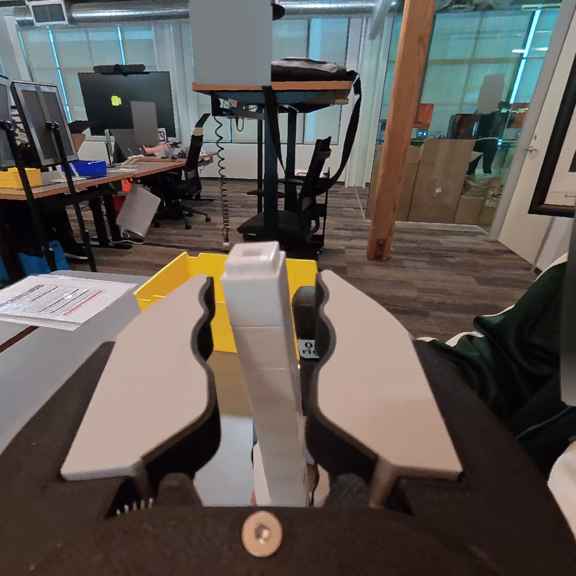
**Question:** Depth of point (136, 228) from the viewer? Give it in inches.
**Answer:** 129.8

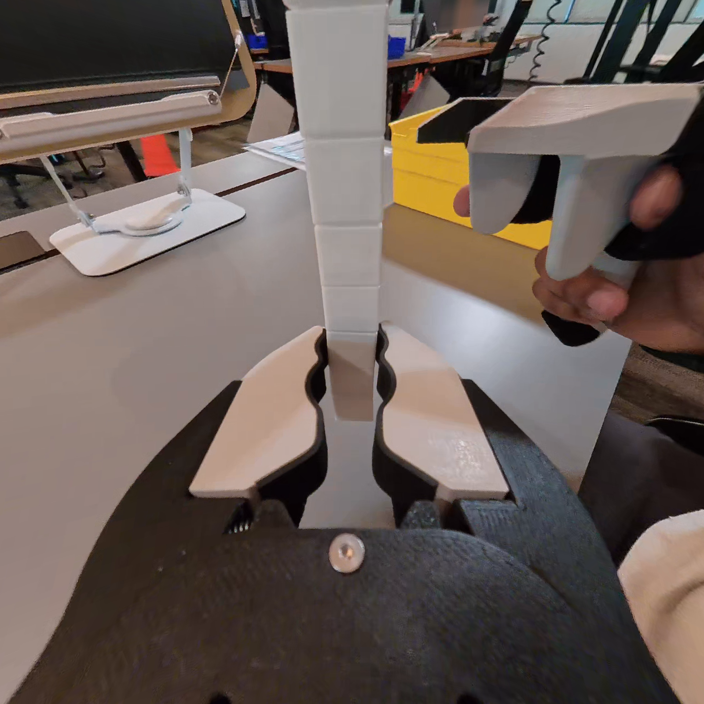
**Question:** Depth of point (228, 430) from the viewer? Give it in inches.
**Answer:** 3.0

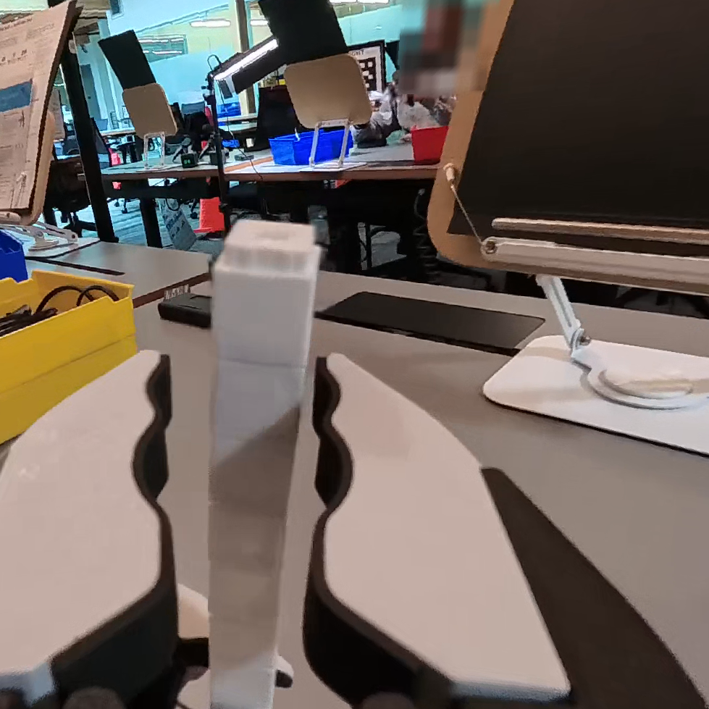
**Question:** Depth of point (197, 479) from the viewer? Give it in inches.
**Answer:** 17.5

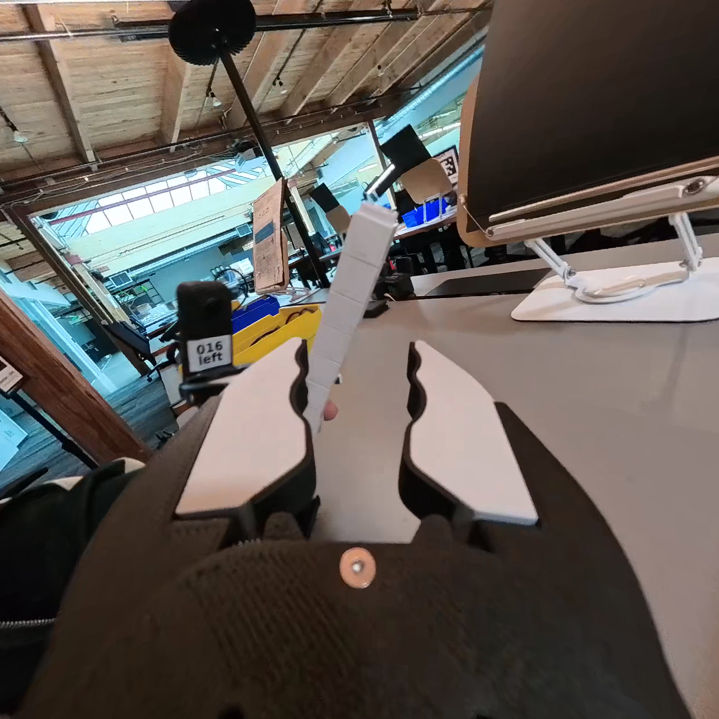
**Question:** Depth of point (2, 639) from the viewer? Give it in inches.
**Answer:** 8.2

